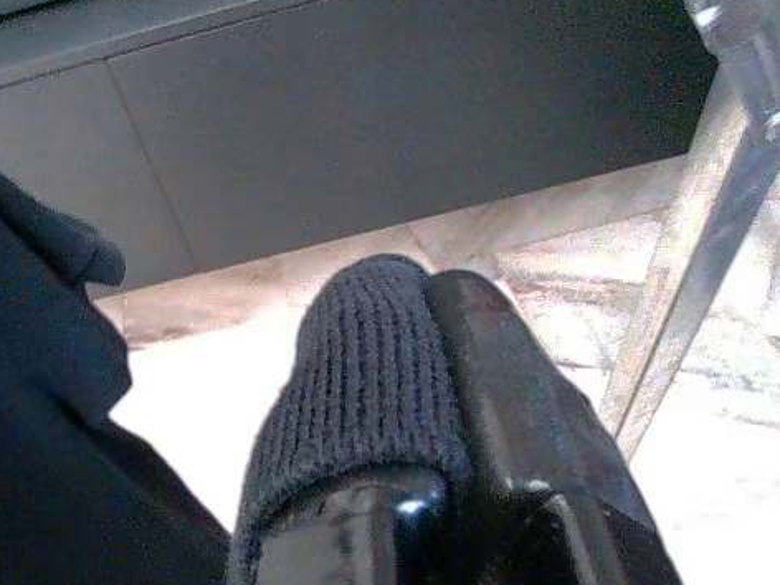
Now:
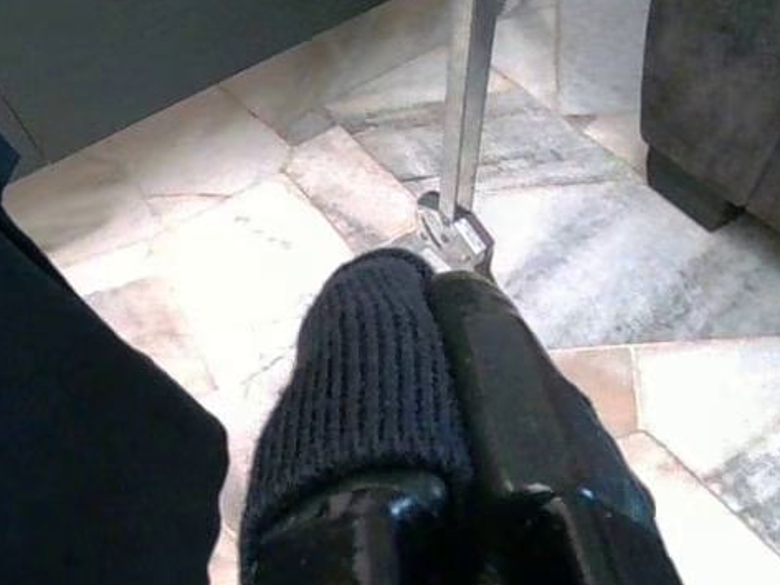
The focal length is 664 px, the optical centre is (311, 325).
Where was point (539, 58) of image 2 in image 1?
[754, 258]
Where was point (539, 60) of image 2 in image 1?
[753, 260]
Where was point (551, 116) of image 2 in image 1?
[751, 332]
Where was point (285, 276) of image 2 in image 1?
hidden
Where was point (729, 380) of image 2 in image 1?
out of view
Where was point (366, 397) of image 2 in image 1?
on the gripper
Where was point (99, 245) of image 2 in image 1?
[234, 344]
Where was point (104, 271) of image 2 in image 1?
[231, 373]
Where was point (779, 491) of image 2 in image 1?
out of view
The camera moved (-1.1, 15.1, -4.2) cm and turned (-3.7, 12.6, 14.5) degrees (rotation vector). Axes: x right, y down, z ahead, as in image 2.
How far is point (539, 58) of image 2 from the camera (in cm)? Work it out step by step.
In image 1: (754, 258)
Lens distortion: small
Without the rotation = (754, 258) rotated by (3.7, -12.6, -14.5) degrees = (541, 142)
Parallax in y = 142 - 58 = 84 px
Pixels from centre = 142 - 325 = -183 px
Depth = (focal length · move down - pixels from centre · move ahead) / parallax = (664 · 15.1 - (-183) · (-4.2)) / 84 = (10026.4 - 768.6) / 84 = 9257.8 / 84 = 110.2 cm
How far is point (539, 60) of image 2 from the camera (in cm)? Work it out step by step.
In image 1: (753, 260)
Lens distortion: small
Without the rotation = (753, 260) rotated by (3.7, -12.6, -14.5) degrees = (540, 144)
Parallax in y = 144 - 60 = 84 px
Pixels from centre = 144 - 325 = -181 px
Depth = (focal length · move down - pixels from centre · move ahead) / parallax = (664 · 15.1 - (-181) · (-4.2)) / 84 = (10026.4 - 760.2) / 84 = 9266.2 / 84 = 110.3 cm
